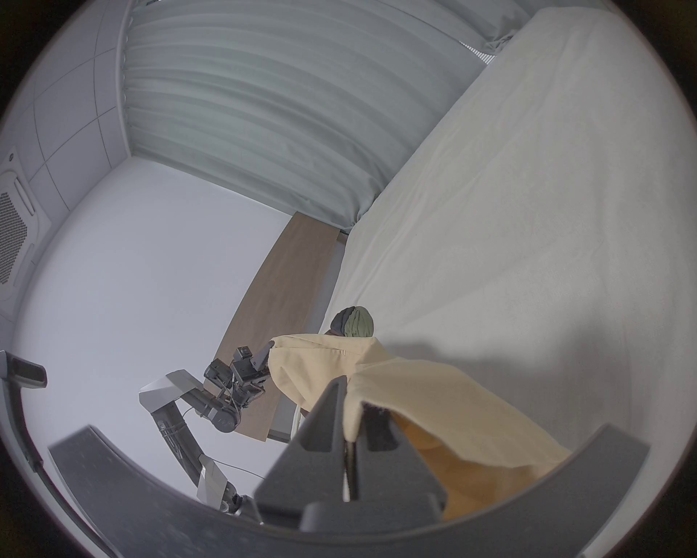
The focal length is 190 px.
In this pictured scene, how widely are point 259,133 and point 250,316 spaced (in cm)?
115.4

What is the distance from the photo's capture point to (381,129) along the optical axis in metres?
0.865

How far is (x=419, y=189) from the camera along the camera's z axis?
2.037 ft

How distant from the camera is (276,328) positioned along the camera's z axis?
100.4 cm

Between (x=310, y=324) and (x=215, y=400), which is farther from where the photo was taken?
(x=310, y=324)

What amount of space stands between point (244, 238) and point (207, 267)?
33.6 centimetres

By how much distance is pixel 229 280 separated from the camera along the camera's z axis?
1.060 metres

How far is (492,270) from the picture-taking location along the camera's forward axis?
0.809 feet

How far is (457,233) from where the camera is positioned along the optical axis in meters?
0.354

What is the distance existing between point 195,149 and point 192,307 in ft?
4.011

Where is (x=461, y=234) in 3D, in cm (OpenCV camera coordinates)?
(23.0, -9.1, 34.1)

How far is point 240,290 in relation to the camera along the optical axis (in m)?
1.063

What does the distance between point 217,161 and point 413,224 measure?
60.09 inches

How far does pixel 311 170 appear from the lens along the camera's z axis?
115.1cm

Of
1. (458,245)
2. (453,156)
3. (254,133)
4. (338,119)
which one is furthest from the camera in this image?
(254,133)

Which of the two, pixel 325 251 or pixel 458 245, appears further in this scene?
pixel 325 251

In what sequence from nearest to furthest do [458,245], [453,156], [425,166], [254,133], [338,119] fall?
[458,245]
[453,156]
[425,166]
[338,119]
[254,133]

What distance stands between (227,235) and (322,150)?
863mm

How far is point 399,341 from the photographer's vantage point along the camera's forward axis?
394 mm

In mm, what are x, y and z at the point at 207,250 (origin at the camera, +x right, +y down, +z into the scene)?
(-945, -198, 1076)

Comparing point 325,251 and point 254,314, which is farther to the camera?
point 325,251

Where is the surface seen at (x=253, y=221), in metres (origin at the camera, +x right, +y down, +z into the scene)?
(-0.726, -0.449, 1.317)

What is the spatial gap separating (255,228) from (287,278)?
0.507 m
